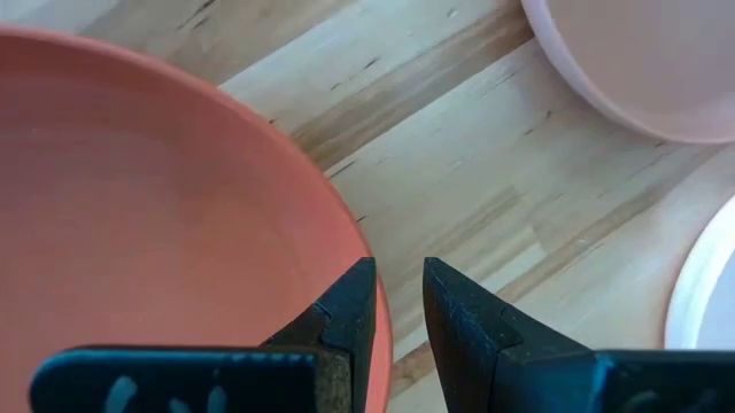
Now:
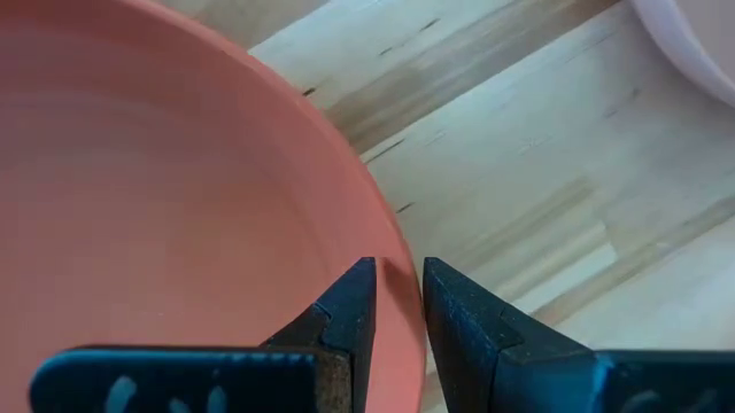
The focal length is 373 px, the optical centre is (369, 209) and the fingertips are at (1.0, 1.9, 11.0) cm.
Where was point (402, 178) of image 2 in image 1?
[358, 192]
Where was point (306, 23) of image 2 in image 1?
[266, 63]
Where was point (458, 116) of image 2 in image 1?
[400, 140]
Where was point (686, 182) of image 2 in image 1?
[596, 188]
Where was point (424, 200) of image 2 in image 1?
[378, 210]
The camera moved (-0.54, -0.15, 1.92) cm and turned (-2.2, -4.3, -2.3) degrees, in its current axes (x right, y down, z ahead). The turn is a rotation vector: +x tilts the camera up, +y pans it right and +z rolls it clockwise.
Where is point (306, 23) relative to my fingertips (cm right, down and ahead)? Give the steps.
Match in image 1: (266, 63)
Lens distortion: small
Without the rotation = (266, 63) rotated by (2.2, 4.3, 2.3) degrees = (300, 45)
Shift in y = 45 - 23 = 22 px
Pixels from centre = 45 - 209 = -164 px
Depth = (focal length * move down - pixels from centre * move ahead) / shift = (373 * (-0.15) - (-164) * 1.92) / 22 = (-55.95 - (-314.88)) / 22 = 258.93 / 22 = 11.8 cm
Right of the camera = (x - centre x) * depth / focal length = (306 - 369) * 11.8 / 373 = -2.0 cm
Down from the camera = (y - centre y) * depth / focal length = (23 - 209) * 11.8 / 373 = -5.9 cm
Offset = (right, down, depth) - fingertips = (-2.0, -5.9, 11.8) - (1.0, 1.9, 11.0) = (-3.0, -7.8, 0.8) cm
Would closing now pinch that exact spot? no
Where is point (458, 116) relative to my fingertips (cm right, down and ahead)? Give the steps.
Match in image 1: (400, 140)
Lens distortion: small
Without the rotation = (400, 140) rotated by (2.2, 4.3, 2.3) degrees = (432, 126)
Shift in x = 432 - 458 = -26 px
Pixels from centre = 432 - 369 = 63 px
Depth = (focal length * move right - pixels from centre * move ahead) / shift = (373 * (-0.54) - 63 * 1.92) / (-26) = (-201.42 - 120.96) / (-26) = -322.38 / (-26) = 12.4 cm
Right of the camera = (x - centre x) * depth / focal length = (458 - 369) * 12.4 / 373 = 3.0 cm
Down from the camera = (y - centre y) * depth / focal length = (116 - 209) * 12.4 / 373 = -3.1 cm
Offset = (right, down, depth) - fingertips = (3.0, -3.1, 12.4) - (1.0, 1.9, 11.0) = (2.0, -5.0, 1.4) cm
Would closing now pinch that exact spot? no
